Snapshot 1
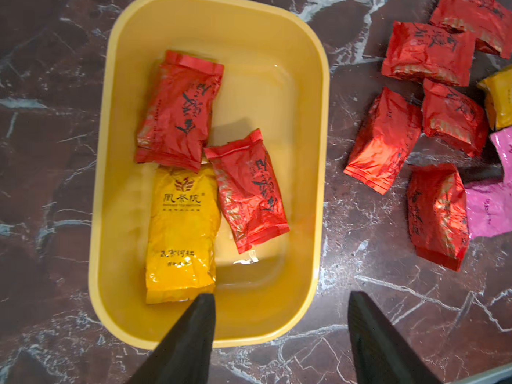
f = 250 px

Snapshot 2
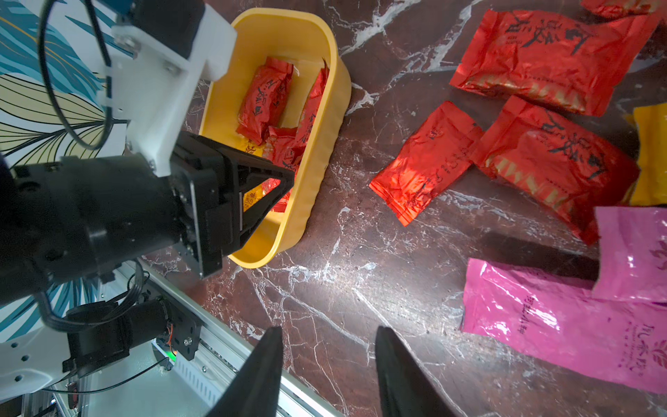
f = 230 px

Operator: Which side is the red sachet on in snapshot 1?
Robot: Left.
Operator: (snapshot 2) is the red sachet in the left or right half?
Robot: Right.
